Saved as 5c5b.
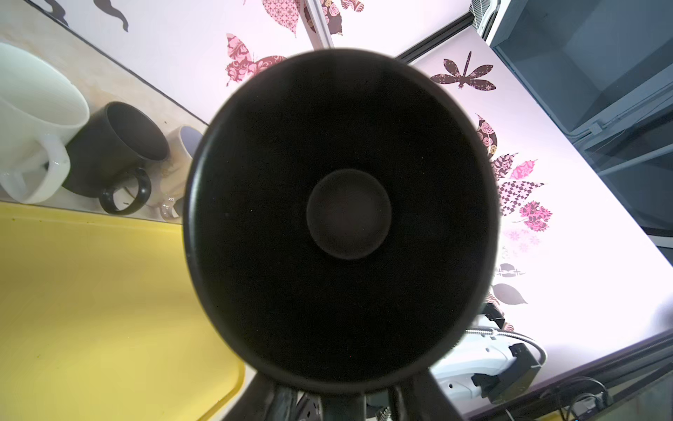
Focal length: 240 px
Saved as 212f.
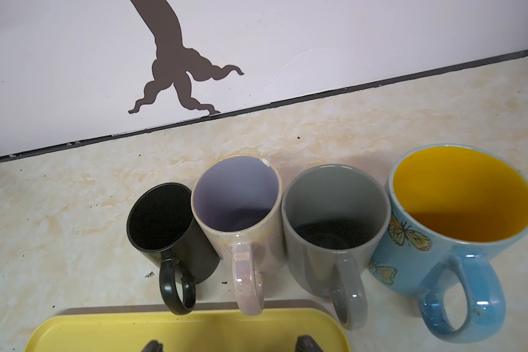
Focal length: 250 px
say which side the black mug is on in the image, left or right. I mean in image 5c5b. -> left
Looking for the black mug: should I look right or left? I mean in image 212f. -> left
